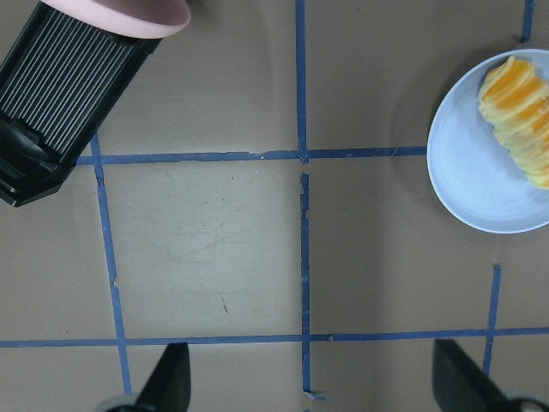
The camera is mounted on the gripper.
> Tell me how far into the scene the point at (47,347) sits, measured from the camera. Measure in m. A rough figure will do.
Roughly 0.52 m.
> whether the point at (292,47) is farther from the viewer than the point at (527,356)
No
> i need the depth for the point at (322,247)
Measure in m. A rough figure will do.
Roughly 0.49 m from the viewpoint.
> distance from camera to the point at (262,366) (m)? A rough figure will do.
Roughly 0.53 m.
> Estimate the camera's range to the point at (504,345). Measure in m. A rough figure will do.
It's 0.52 m away.
